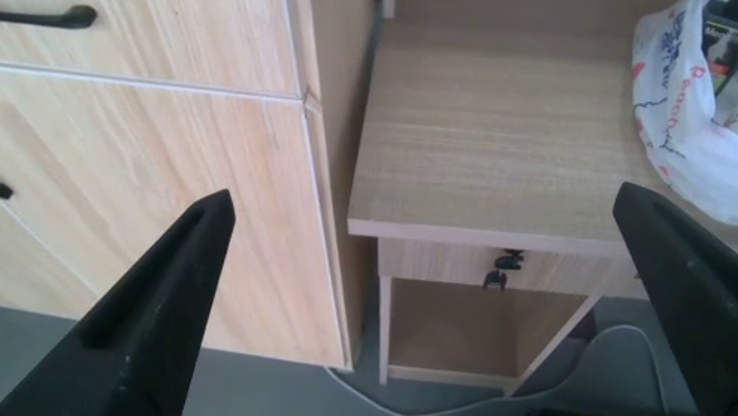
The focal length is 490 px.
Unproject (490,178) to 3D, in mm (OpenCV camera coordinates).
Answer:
(127, -30, 525)

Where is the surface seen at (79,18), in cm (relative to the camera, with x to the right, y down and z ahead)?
(-22.0, -14.3, 38.4)

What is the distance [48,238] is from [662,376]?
124.7 centimetres

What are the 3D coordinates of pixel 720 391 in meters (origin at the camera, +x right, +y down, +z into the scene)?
(0.063, 0.033, 0.088)

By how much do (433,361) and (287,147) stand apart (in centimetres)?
67.9

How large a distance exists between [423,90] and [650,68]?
0.259 meters

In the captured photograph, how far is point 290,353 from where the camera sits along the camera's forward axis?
100.3 cm

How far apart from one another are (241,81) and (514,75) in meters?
0.352

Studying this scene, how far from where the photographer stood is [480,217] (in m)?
0.497

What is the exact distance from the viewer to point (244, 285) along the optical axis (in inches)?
29.92

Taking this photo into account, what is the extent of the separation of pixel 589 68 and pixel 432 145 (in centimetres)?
24.8

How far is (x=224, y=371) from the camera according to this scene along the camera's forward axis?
3.720 ft

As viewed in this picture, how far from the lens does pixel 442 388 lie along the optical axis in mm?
1104

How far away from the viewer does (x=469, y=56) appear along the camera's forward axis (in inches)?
25.20

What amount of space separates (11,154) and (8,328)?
0.888 metres

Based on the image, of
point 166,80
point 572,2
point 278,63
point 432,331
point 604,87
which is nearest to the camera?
point 278,63

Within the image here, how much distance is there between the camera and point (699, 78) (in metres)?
0.470

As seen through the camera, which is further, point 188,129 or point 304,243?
point 304,243

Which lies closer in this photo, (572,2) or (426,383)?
(572,2)

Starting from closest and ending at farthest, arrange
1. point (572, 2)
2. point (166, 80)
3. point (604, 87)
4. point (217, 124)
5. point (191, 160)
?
point (166, 80)
point (217, 124)
point (191, 160)
point (604, 87)
point (572, 2)

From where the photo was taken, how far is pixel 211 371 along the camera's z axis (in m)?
1.135

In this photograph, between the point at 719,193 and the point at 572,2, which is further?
the point at 572,2

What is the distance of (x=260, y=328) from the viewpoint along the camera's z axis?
0.910 meters
